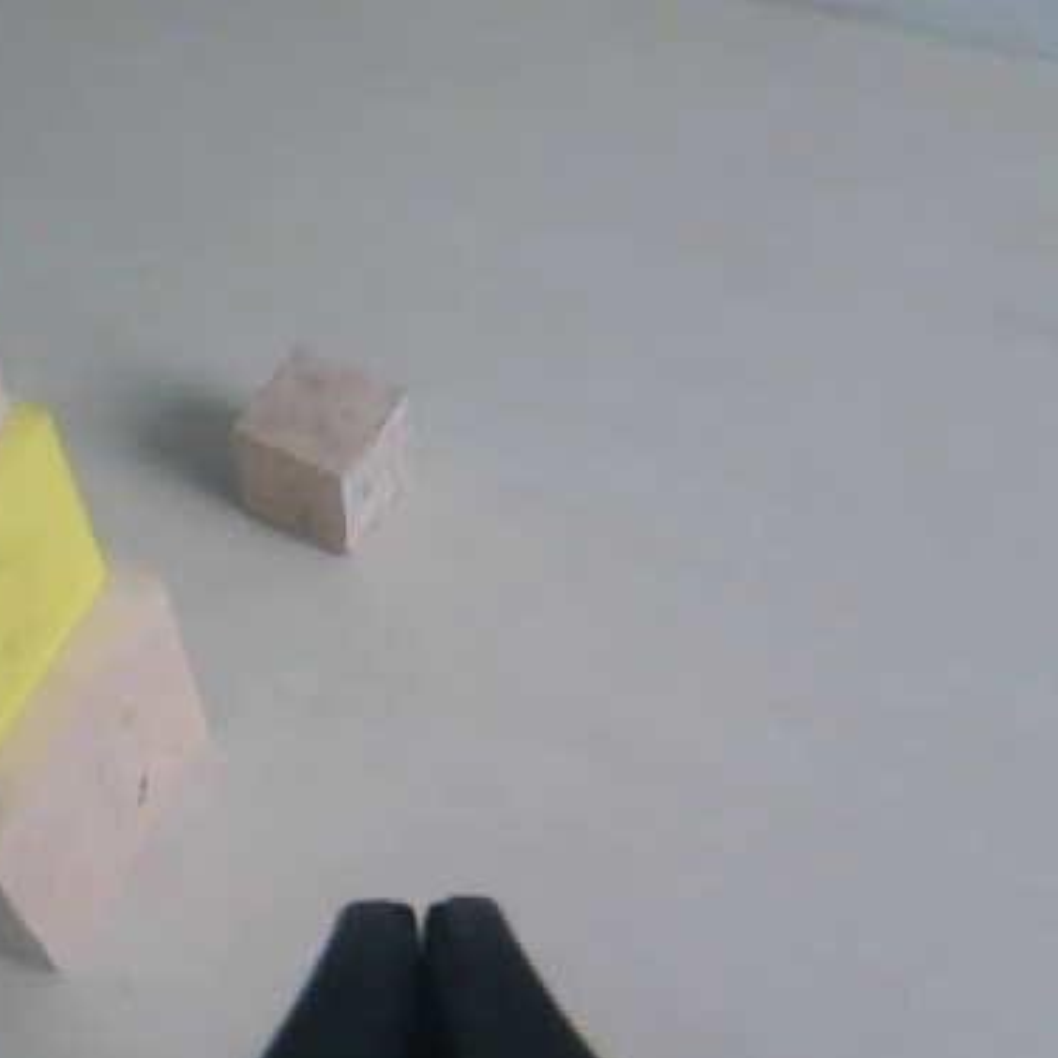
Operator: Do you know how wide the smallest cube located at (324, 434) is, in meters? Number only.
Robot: 0.055
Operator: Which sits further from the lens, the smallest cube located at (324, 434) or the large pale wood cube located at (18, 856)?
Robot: smallest cube
